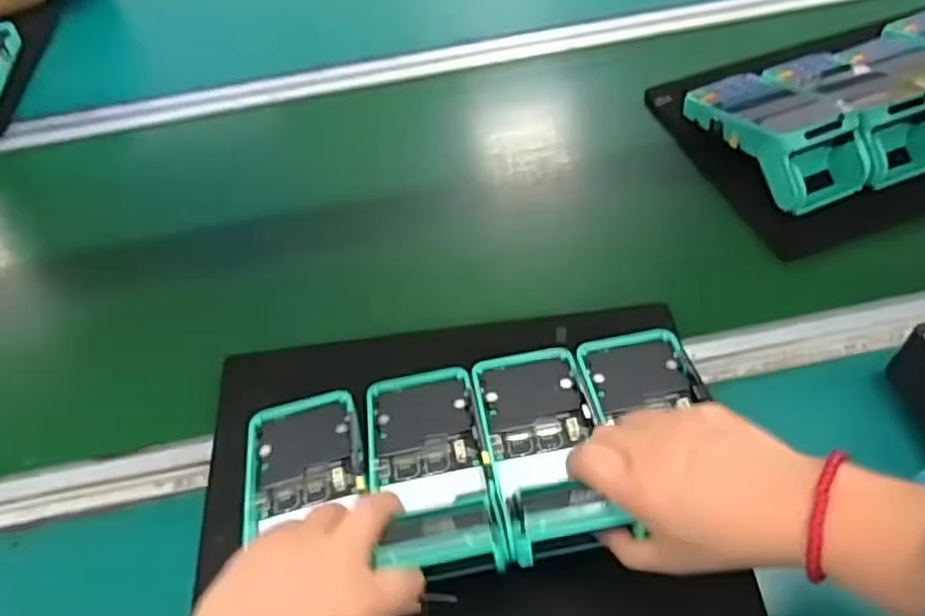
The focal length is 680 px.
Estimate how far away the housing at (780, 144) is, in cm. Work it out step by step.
Edge pixels: (726, 76), (849, 197)
Real size ≈ 15.2 cm
Size in pixels = √((849 - 726)² + (197 - 76)²) = 173 px
Depth = focal length · real size / size in pixels = 680 · 15.2 / 173 = 59.7 cm
